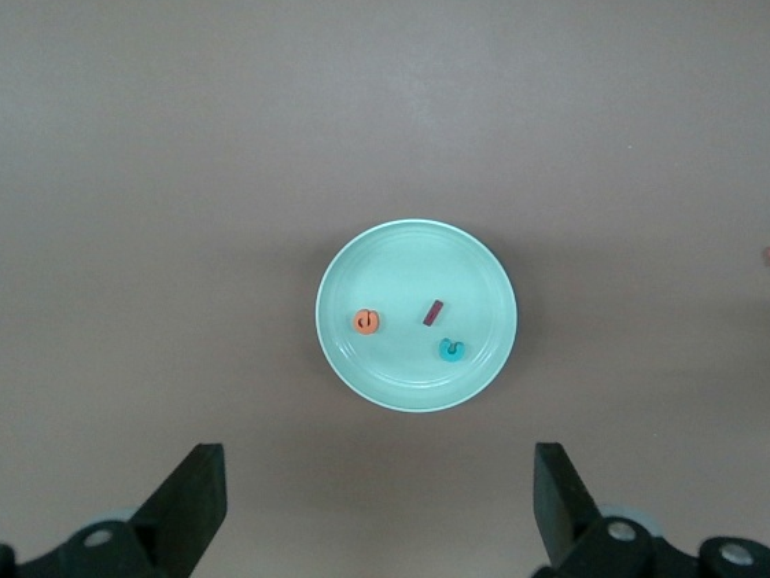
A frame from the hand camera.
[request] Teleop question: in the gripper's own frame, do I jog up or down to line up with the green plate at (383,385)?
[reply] Down.
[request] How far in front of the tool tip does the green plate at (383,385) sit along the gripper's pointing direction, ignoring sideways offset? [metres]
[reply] ~0.379 metres.
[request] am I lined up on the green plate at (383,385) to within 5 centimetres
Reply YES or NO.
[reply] NO.
